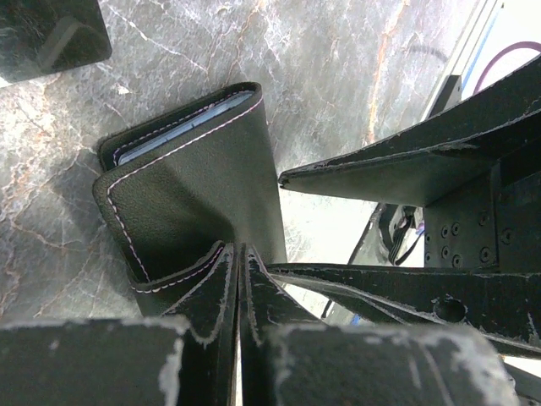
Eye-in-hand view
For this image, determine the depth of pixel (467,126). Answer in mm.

137 millimetres

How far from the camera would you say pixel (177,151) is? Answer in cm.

11.9 centimetres

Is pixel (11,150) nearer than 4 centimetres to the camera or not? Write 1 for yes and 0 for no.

0

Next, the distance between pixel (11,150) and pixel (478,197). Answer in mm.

170 millimetres

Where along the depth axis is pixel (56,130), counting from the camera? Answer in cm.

10.0 centimetres

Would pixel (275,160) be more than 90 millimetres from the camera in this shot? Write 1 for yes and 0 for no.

1

